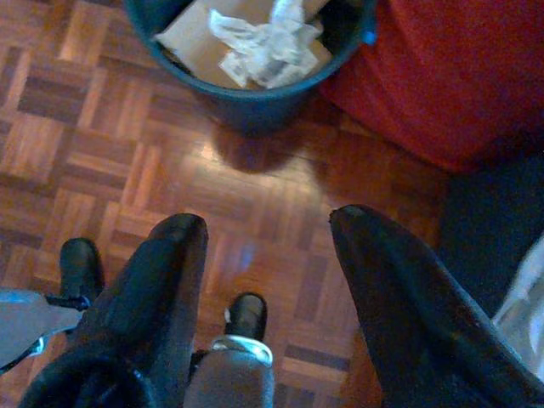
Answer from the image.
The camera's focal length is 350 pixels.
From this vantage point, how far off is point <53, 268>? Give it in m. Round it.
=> 0.65 m
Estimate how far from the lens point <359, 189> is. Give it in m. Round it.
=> 0.65 m
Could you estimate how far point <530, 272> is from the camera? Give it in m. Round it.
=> 0.42 m
